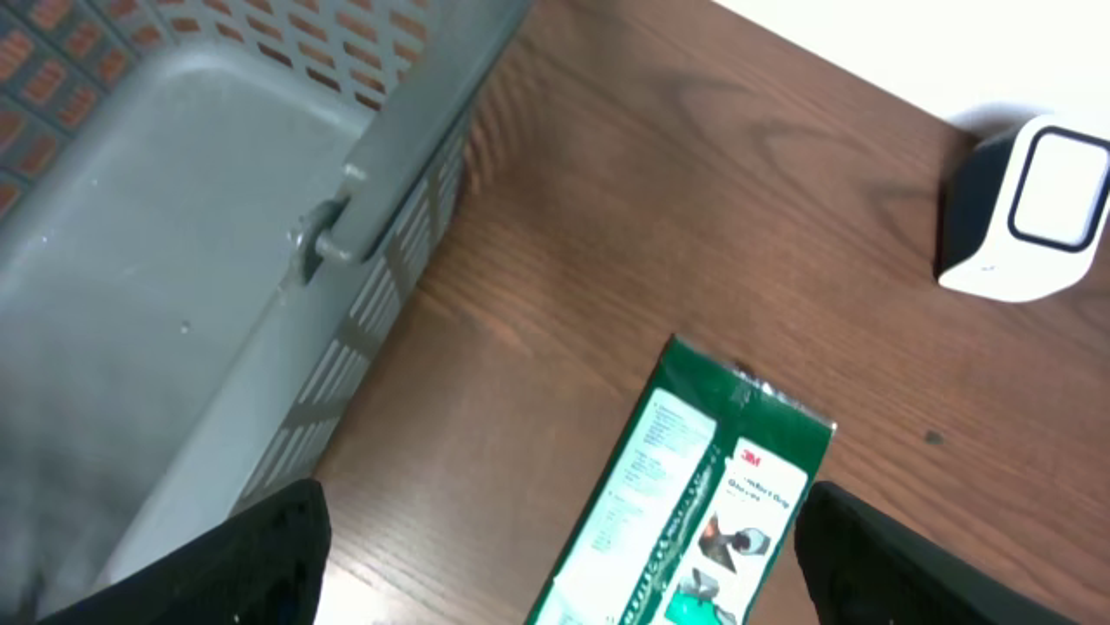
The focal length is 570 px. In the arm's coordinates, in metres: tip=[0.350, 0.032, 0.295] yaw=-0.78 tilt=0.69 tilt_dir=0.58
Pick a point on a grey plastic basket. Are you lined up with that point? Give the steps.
Grey plastic basket: pixel (226, 216)
Spot straight below the gripper: (482, 456)
Gap right in the image ~ -0.176 m
Gap up in the image ~ 0.155 m
Image right, in the arm's axes = (cos(yaw), sin(yaw)) = (cos(-0.78), sin(-0.78)) = (0.711, -0.703)
Image up, in the arm's axes = (-sin(yaw), cos(yaw)) = (0.703, 0.711)
Move = gap right * image right + gap up * image up = -0.176 * (0.711, -0.703) + 0.155 * (0.703, 0.711) = (-0.016, 0.234) m
New position = tip + move = (0.350, 0.032) + (-0.016, 0.234) = (0.334, 0.266) m
Distance to move = sqrt((-0.016)**2 + 0.234**2) = 0.235 m
Lined up (within 0.02 m)? 0.235 >= 0.02, so no
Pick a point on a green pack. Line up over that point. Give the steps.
Green pack: pixel (668, 556)
Spot straight below the gripper: (482, 456)
Gap right in the image ~ 0.127 m
Gap up in the image ~ -0.066 m
Image right, in the arm's axes = (cos(yaw), sin(yaw)) = (cos(-0.78), sin(-0.78)) = (0.711, -0.703)
Image up, in the arm's axes = (-sin(yaw), cos(yaw)) = (0.703, 0.711)
Move = gap right * image right + gap up * image up = 0.127 * (0.711, -0.703) + (-0.066) * (0.703, 0.711) = (0.044, -0.136) m
New position = tip + move = (0.350, 0.032) + (0.044, -0.136) = (0.394, -0.104) m
Distance to move = sqrt(0.044**2 + (-0.136)**2) = 0.143 m
Lined up before the move (within 0.02 m)? 0.143 >= 0.02, so no
